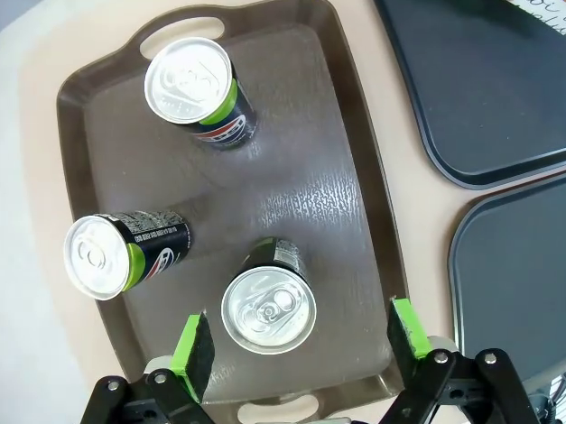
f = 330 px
need distance the spot at pixel (x=96, y=358) to the brown tray @ (x=301, y=175)
(Unit: centimetres)
Answer: 30.9 centimeters
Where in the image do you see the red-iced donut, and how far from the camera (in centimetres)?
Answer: I can't find the red-iced donut in this picture.
